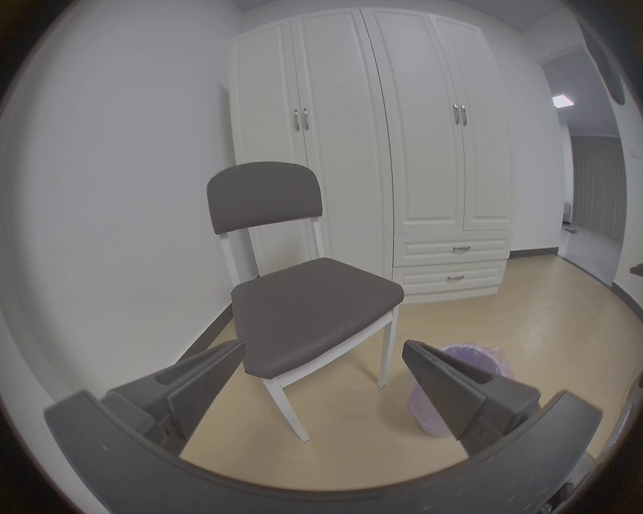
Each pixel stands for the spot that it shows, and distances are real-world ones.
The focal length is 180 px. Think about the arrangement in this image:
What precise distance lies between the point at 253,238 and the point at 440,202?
3.356ft

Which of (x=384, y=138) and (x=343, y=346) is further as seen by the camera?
(x=384, y=138)

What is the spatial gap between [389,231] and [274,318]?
0.72 m

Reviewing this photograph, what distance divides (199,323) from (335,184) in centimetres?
100.4

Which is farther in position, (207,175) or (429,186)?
(207,175)

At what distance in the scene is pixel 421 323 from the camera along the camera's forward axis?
82.3 cm

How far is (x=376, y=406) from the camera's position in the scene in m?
0.47

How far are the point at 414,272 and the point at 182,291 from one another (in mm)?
1217

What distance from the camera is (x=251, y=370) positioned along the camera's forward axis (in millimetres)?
232

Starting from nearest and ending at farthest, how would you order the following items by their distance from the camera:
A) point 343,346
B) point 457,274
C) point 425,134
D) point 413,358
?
point 413,358
point 343,346
point 425,134
point 457,274

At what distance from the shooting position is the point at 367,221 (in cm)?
85.1

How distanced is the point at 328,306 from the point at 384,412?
469mm

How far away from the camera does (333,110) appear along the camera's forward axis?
67.4cm

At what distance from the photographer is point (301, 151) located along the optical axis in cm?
77.0

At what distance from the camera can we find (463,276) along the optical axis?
2.830 feet

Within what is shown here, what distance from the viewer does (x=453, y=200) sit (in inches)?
29.03

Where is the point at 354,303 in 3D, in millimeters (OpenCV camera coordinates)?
(73, 101, 374)

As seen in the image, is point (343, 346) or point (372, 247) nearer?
point (343, 346)

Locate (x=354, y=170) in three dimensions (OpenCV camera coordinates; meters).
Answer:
(0.158, -0.409, 0.770)

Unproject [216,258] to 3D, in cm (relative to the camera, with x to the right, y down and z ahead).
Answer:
(-63.3, 1.1, 96.3)

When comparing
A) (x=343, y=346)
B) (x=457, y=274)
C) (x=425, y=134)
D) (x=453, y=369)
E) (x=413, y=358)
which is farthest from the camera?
(x=457, y=274)

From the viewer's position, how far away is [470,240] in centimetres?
78.2

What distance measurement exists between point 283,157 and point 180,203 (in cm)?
56.6
